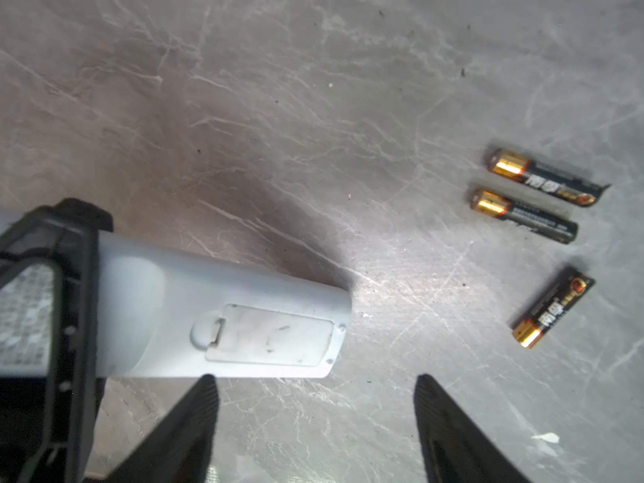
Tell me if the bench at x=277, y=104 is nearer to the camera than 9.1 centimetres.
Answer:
No.
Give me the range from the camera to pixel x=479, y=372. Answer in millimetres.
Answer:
Maybe 162 millimetres.
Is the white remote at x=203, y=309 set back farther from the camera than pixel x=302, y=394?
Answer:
No.
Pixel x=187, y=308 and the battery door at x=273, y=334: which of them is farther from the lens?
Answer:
The battery door at x=273, y=334 lies farther out.
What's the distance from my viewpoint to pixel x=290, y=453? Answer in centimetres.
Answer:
23.1 centimetres.
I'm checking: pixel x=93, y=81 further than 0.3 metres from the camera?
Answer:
No.
